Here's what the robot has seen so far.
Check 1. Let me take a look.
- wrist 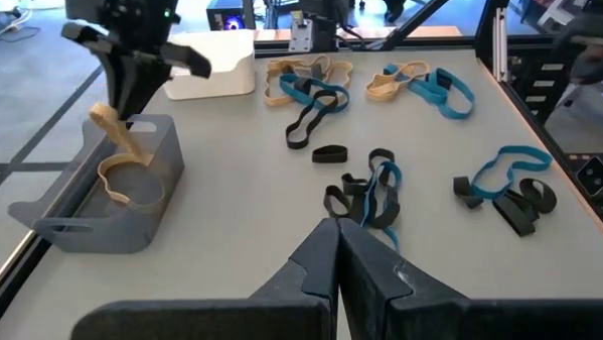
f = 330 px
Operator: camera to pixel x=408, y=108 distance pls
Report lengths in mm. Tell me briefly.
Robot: Estimated at 601 millimetres.
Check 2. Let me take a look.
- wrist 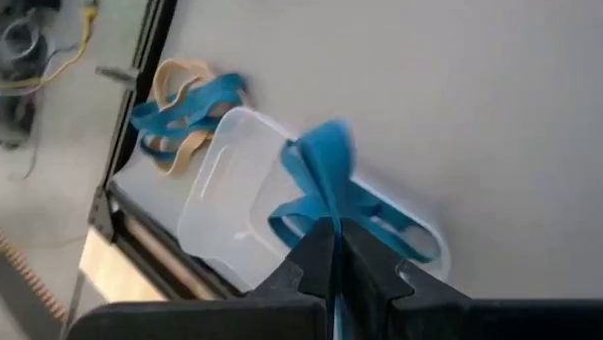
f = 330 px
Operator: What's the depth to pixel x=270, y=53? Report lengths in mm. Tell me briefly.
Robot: Roughly 335 millimetres.
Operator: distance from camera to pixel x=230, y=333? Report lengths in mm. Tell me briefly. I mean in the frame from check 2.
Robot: Close to 36 millimetres.
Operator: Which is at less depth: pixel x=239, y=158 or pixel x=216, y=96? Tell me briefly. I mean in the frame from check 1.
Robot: It's pixel x=239, y=158.
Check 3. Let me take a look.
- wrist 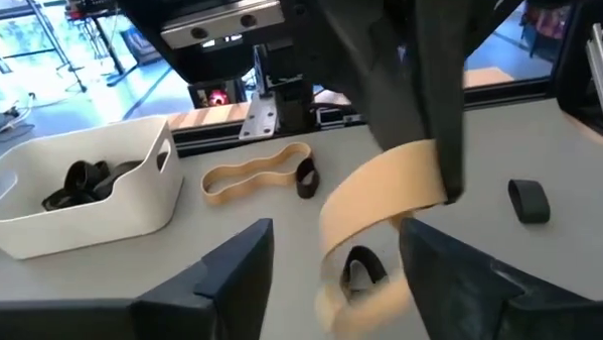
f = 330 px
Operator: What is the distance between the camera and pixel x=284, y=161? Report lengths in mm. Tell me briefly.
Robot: Roughly 413 millimetres from the viewpoint.
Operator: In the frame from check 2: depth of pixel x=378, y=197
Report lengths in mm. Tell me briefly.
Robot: Pixel x=378, y=197 sits about 268 millimetres away.
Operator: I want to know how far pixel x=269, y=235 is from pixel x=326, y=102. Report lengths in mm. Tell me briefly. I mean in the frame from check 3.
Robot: approx 400 millimetres
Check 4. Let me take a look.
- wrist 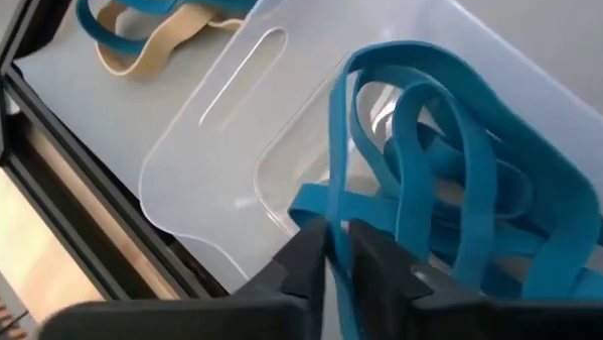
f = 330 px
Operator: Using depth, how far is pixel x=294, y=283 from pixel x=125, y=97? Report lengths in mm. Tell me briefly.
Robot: 243 millimetres or so.
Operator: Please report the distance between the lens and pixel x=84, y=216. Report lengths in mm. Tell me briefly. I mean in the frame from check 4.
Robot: About 265 millimetres from the camera.
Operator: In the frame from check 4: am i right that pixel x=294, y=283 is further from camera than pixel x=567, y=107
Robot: no
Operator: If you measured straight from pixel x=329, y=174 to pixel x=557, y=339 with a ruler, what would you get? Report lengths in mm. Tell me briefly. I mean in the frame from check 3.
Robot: 337 millimetres or so.
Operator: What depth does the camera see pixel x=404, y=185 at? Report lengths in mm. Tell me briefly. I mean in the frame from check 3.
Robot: Approximately 81 millimetres.
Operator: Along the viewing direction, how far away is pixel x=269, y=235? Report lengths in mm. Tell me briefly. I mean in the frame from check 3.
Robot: I'd say 95 millimetres.
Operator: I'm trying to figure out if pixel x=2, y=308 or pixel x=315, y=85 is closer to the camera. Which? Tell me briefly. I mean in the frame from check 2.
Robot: The nearer one is pixel x=315, y=85.
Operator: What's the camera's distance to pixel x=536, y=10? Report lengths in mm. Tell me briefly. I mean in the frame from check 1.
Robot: I'd estimate 2524 millimetres.
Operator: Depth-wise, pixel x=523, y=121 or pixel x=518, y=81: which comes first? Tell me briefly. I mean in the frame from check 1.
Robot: I'd say pixel x=523, y=121.
